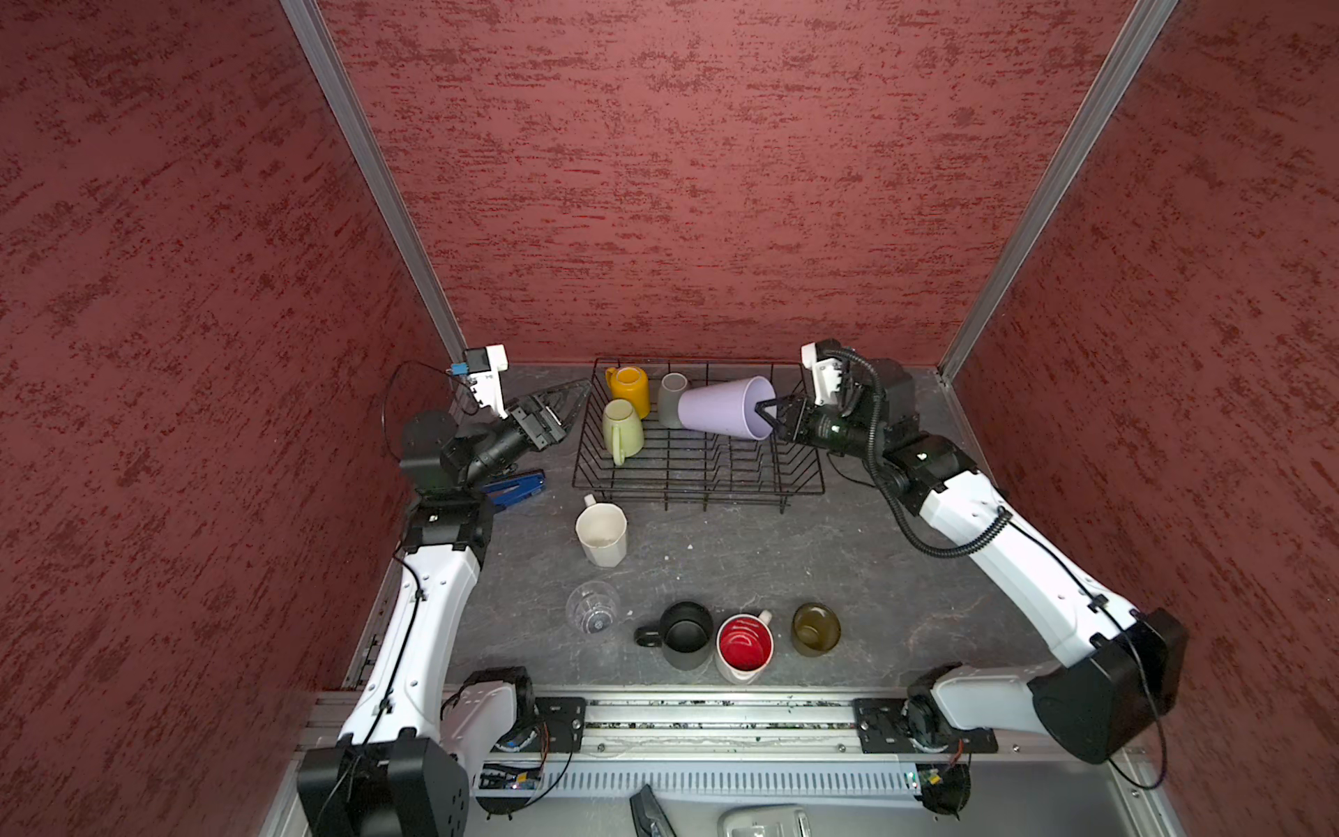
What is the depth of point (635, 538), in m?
0.954
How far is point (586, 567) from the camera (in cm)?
91.0
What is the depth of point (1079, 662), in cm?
42.1
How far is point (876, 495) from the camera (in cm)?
102.3
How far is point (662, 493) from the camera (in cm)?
101.8
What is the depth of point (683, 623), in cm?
84.3
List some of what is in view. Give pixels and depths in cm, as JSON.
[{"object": "red inside white mug", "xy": [746, 641], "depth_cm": 82.0}, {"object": "cream white mug", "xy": [601, 528], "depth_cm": 90.2}, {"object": "clear glass cup", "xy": [593, 605], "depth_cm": 86.2}, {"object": "black mug", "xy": [684, 630], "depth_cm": 83.4}, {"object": "olive green glass cup", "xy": [816, 630], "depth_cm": 84.1}]
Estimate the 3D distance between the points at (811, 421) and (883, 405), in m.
0.112
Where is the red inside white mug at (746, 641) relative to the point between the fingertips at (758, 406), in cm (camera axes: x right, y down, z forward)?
-0.9, 37.9, 7.2
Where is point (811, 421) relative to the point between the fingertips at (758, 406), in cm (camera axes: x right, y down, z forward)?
5.7, 2.1, -8.8
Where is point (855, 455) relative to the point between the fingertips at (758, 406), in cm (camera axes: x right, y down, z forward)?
10.4, 6.3, -11.9
